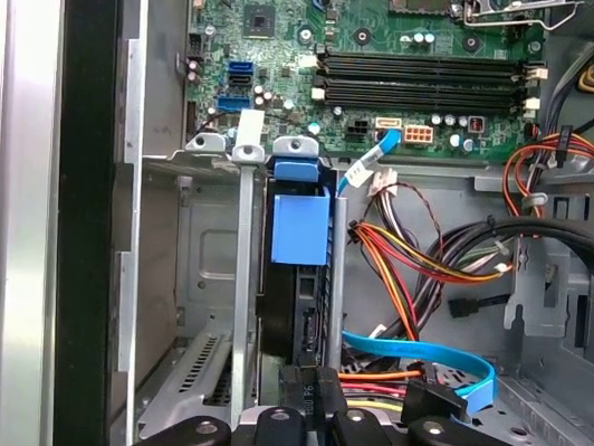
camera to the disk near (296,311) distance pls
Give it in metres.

Close to 0.174 metres.

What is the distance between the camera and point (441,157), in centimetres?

About 30.9 centimetres.

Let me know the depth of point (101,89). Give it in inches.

5.9 inches or so.

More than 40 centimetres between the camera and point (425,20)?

no

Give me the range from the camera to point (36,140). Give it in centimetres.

Estimated at 31.9 centimetres.

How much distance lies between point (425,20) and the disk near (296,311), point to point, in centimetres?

23.3 centimetres or so.

